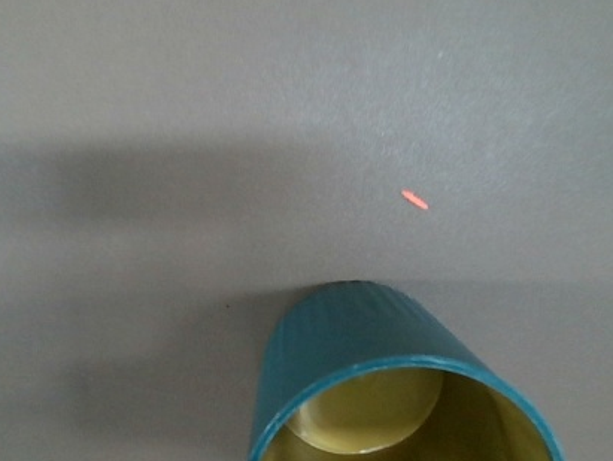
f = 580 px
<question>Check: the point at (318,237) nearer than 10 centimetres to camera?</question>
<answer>No.</answer>
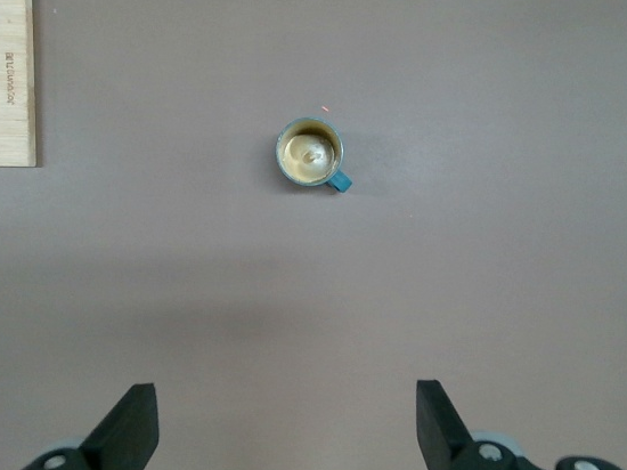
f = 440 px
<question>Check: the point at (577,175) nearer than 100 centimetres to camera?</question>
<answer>Yes.</answer>
